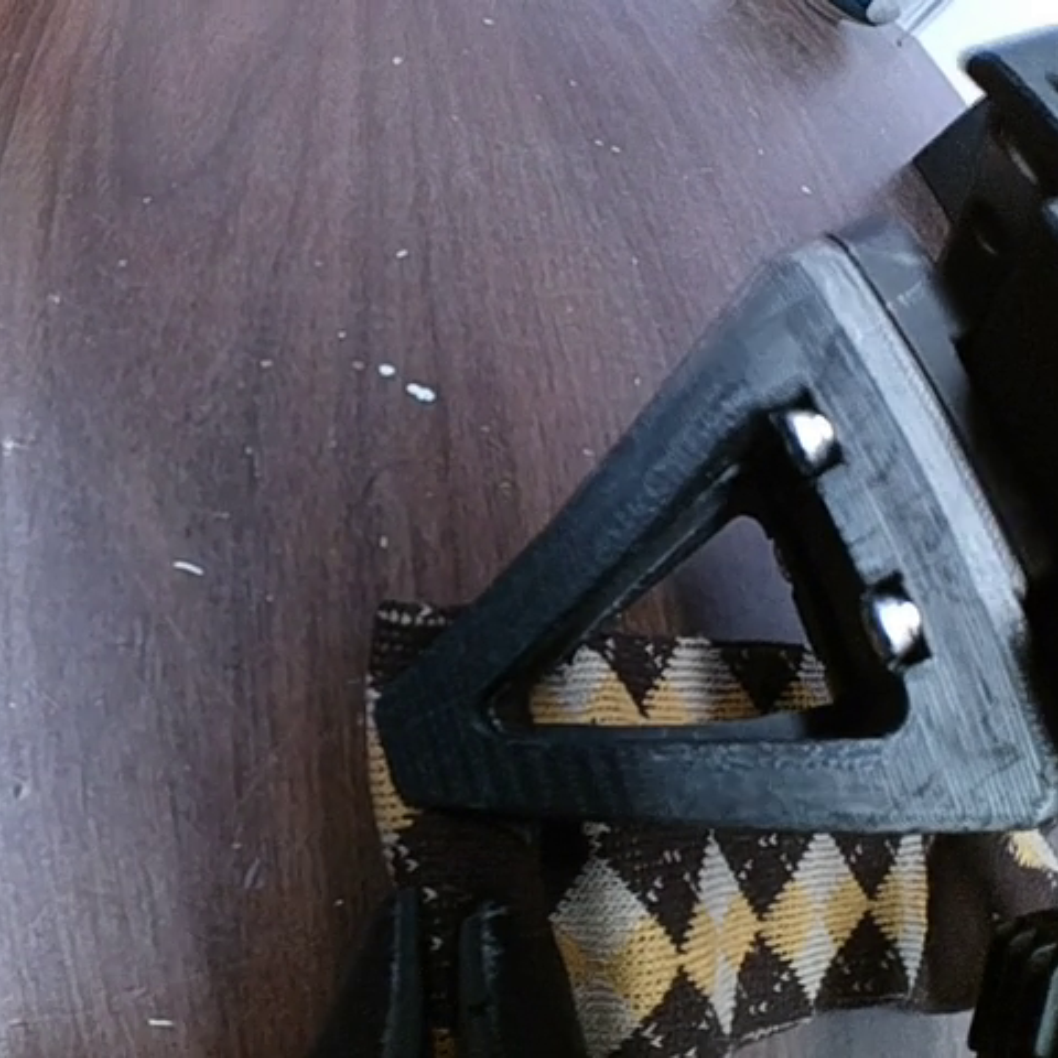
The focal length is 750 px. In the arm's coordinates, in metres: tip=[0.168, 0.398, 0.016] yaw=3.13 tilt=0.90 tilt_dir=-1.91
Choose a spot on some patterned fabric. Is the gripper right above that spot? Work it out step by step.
Patterned fabric: pixel (706, 942)
Going straight down, the gripper lands at: (423, 920)
Offset right in the picture ≈ 0.049 m
Offset up in the picture ≈ -0.009 m
Picture right, in the arm's axes = (cos(yaw), sin(yaw)) = (cos(3.13), sin(3.13)) = (-1.000, 0.012)
Picture up, in the arm's axes = (-sin(yaw), cos(yaw)) = (-0.012, -1.000)
Move = offset right × picture right + offset up × picture up = 0.049 × (-1.000, 0.012) + (-0.009) × (-0.012, -1.000) = (-0.049, 0.010) m
New position = tip + move = (0.168, 0.398) + (-0.049, 0.010) = (0.119, 0.408) m
Length of the move = √((-0.049)² + 0.010²) = 0.050 m
Lined up (within 0.02 m)? 0.050 ≥ 0.02, so no
